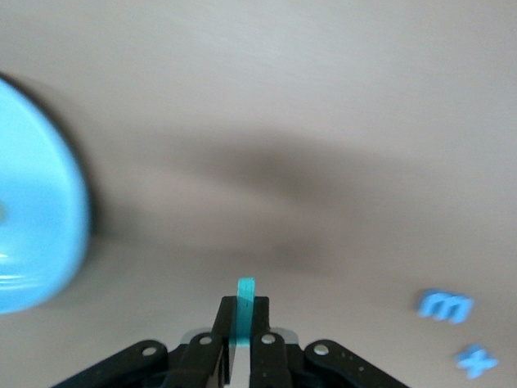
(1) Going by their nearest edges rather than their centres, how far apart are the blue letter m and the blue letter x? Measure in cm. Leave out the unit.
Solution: 3.6
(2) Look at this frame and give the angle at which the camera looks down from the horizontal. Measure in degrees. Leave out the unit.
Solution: 73
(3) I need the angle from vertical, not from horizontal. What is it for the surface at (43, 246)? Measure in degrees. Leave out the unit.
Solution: 81
